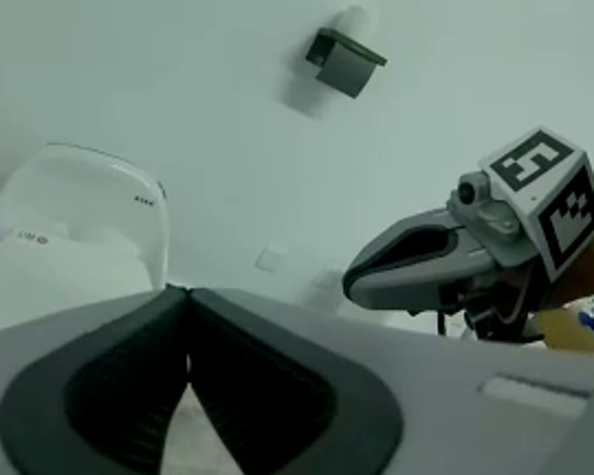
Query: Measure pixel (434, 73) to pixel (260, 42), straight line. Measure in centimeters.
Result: 57.6 centimeters
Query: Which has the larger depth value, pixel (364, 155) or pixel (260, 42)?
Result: pixel (364, 155)
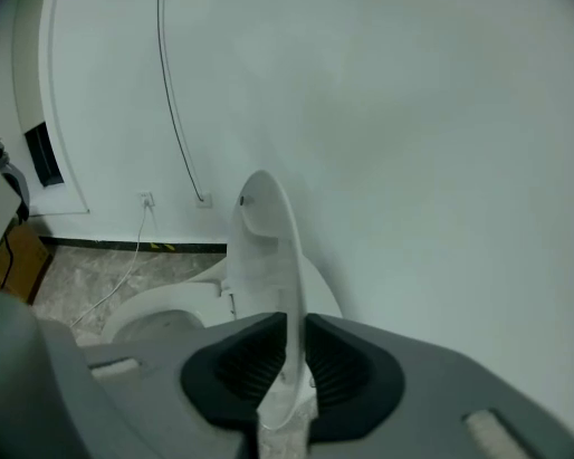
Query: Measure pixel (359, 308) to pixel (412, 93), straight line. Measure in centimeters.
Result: 62.7 centimeters
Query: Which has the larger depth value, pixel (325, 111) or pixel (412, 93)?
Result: pixel (325, 111)
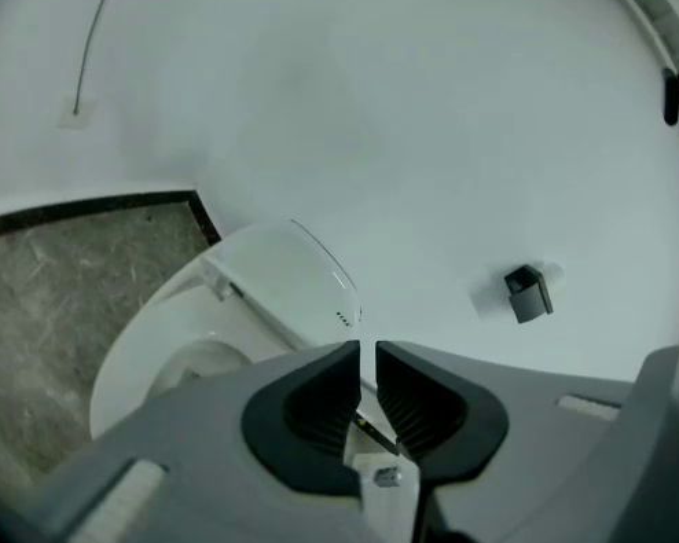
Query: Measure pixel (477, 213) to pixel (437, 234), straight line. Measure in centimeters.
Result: 15.5 centimeters
